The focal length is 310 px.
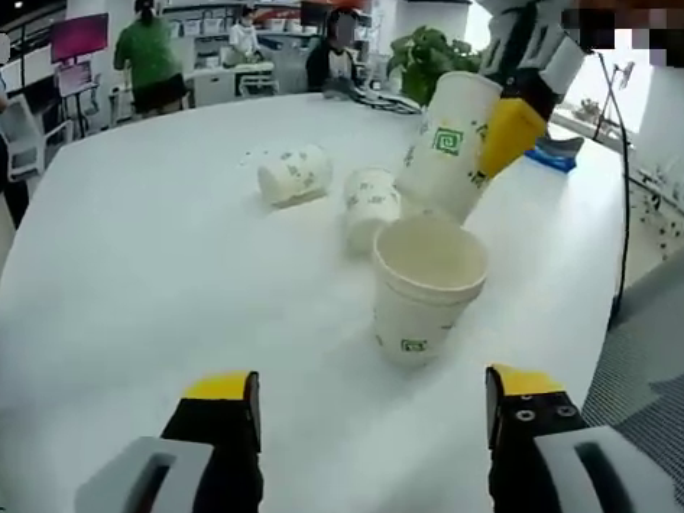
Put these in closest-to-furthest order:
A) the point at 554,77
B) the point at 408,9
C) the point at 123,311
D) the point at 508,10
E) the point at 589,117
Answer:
the point at 554,77, the point at 508,10, the point at 123,311, the point at 589,117, the point at 408,9

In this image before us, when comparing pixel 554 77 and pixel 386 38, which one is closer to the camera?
pixel 554 77

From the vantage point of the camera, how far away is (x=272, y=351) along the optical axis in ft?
0.740

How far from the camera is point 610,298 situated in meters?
0.272

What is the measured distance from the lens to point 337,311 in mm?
262

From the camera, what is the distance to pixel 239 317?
25.0 centimetres

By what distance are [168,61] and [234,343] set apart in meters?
2.422

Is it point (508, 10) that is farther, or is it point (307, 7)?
point (307, 7)

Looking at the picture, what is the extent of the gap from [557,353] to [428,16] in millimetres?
6155

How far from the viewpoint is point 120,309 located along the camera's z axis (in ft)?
0.779

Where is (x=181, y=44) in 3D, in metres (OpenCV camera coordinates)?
(-1.653, -2.025, 2.181)

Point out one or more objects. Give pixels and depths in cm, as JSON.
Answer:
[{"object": "table", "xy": [159, 260], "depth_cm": 29.7}]

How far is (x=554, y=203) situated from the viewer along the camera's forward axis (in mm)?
475

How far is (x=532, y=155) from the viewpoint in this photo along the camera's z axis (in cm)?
69.2

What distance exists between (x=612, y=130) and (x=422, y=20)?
4037 mm

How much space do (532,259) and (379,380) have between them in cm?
25.8

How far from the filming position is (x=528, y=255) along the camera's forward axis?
33.9 centimetres

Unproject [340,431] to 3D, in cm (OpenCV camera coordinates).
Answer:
(-0.3, 11.5, 17.8)
